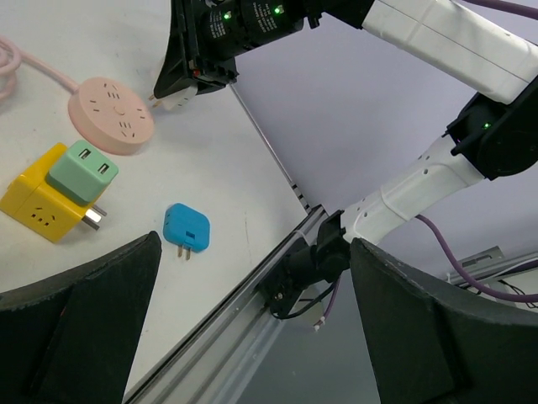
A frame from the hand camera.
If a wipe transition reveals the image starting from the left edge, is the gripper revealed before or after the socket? After.
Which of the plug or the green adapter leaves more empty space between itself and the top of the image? The green adapter.
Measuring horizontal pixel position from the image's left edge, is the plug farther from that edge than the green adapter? Yes.
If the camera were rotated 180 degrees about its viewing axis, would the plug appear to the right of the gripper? Yes.
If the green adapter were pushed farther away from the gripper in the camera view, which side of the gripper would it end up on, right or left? Left.
